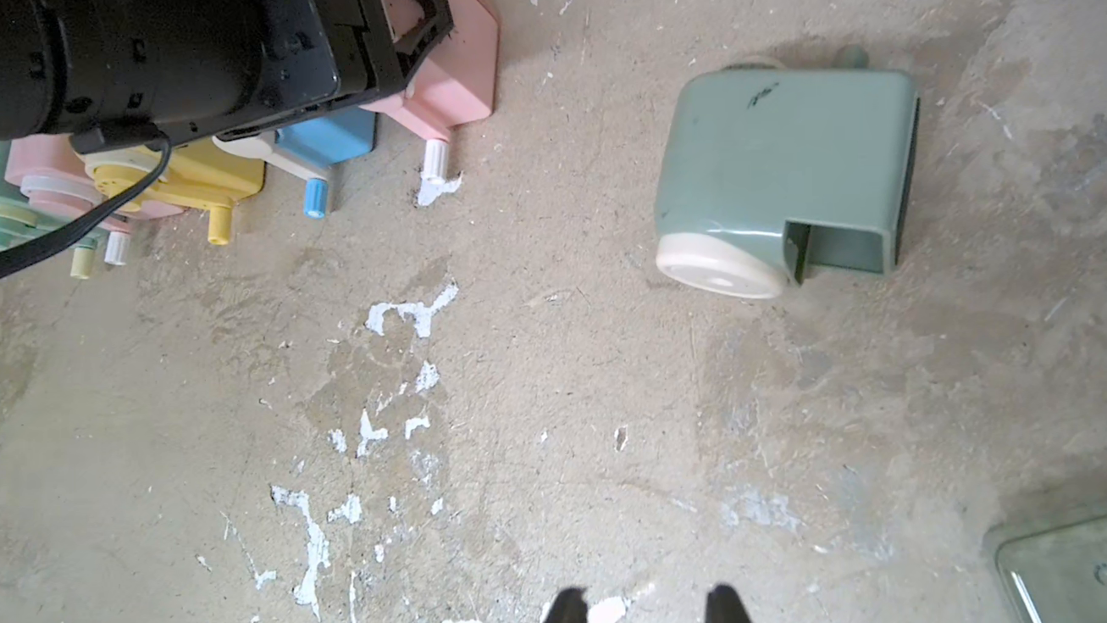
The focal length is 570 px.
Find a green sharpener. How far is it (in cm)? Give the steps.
Location: (787, 170)
Endpoints: (663, 162), (908, 182)
Apparent size = √((908 − 663)² + (182 − 162)²) = 246 px
Real size ≈ 7.9 cm
Distance from the camera = focal length × real size / apparent size = 570 × 7.9 / 246 = 18.3 cm
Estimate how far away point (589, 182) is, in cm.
27.6
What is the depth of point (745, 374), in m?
0.229
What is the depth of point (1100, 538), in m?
0.158
